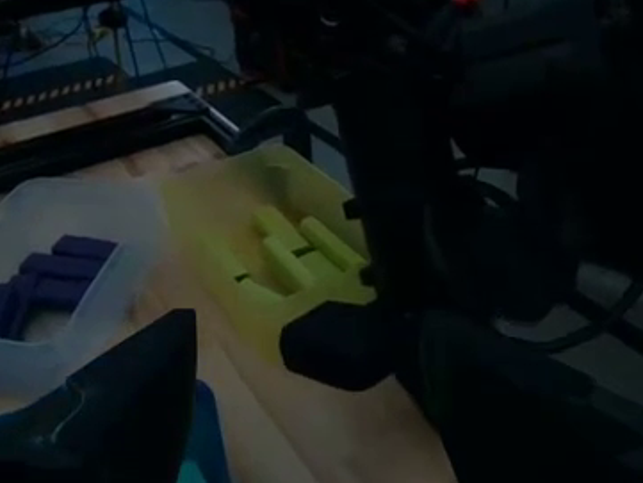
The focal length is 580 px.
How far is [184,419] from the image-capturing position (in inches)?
3.73

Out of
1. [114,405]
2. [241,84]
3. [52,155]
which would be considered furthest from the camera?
[241,84]

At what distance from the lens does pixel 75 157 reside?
0.621 meters

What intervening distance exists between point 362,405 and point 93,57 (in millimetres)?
3406

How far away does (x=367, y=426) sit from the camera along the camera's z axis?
369 millimetres

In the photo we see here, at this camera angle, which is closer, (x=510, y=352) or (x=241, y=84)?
(x=510, y=352)

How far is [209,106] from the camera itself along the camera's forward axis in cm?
70.7

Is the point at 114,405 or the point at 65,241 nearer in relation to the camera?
the point at 114,405

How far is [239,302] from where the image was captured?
422 mm

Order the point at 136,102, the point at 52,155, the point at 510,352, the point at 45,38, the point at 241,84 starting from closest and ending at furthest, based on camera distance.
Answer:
the point at 510,352 → the point at 52,155 → the point at 136,102 → the point at 241,84 → the point at 45,38

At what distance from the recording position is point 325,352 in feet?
0.949

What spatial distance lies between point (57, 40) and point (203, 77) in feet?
3.797

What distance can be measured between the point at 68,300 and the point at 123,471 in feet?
1.342

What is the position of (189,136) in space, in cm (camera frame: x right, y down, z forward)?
(-16.0, -12.7, 68.3)

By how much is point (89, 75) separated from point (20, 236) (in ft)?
9.509

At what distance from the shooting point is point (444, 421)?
0.100m

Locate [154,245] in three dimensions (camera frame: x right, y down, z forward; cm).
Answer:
(-15.0, 0.3, 50.5)

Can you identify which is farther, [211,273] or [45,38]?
[45,38]

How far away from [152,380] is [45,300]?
0.412m

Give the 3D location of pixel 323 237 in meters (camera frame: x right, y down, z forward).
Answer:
(0.000, -0.003, 0.483)

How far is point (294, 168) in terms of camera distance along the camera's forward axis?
0.513 metres

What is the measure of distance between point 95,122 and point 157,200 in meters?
0.230

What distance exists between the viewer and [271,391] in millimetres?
389
